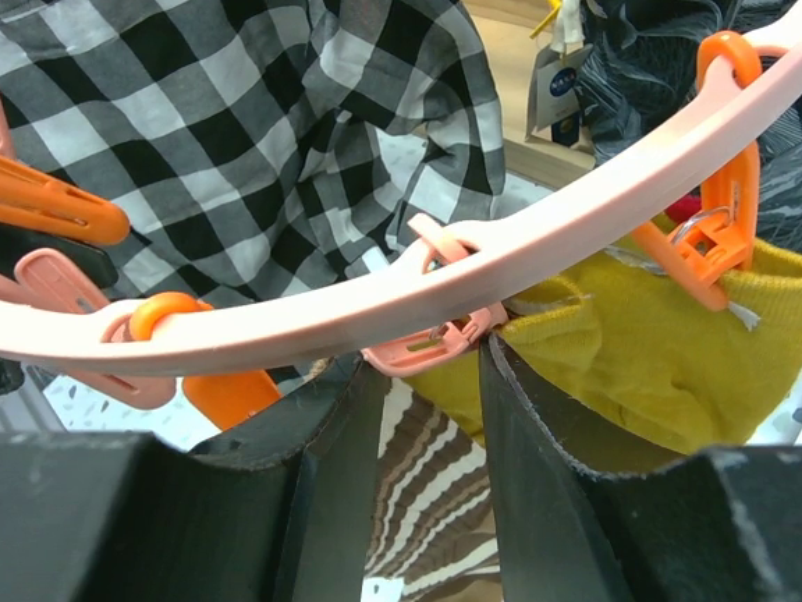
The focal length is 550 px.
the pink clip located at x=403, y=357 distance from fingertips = 0.028 metres
